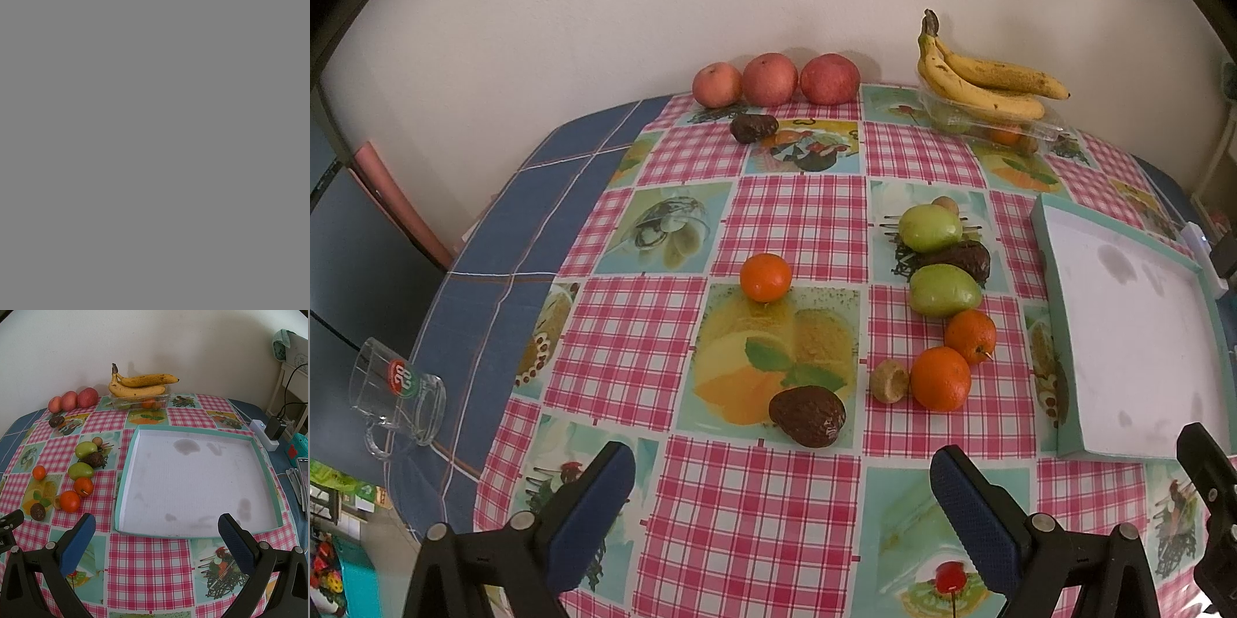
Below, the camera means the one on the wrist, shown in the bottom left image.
> What's the camera's distance to the bananas at (141, 384)?
[A] 80.1 inches
[B] 27.3 inches
[C] 46.7 inches
[D] 15.9 inches
[D] 15.9 inches
> What's the camera's distance to the glossy checked tablecloth at (149, 566)?
[A] 17.1 inches
[B] 10.8 inches
[C] 27.0 inches
[D] 6.8 inches
[D] 6.8 inches
> What's the camera's distance to the spot at pixel (109, 528)?
[A] 8.3 inches
[B] 5.2 inches
[A] 8.3 inches
> What's the camera's distance to the spot at pixel (231, 489)?
[A] 2.8 inches
[B] 5.3 inches
[C] 18.3 inches
[D] 9.8 inches
[D] 9.8 inches
